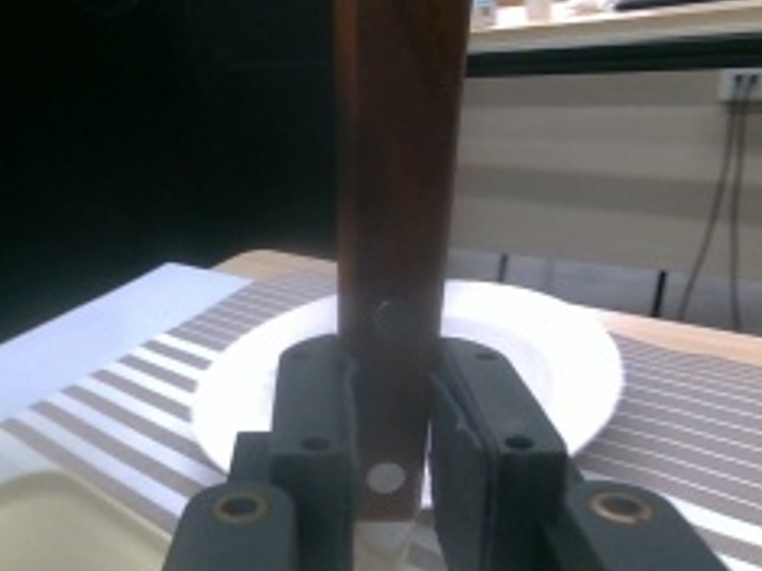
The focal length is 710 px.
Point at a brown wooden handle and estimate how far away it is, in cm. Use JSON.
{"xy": [403, 4], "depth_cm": 7.0}
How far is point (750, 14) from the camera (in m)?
0.980
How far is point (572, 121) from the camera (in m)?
1.438
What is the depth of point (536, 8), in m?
1.390
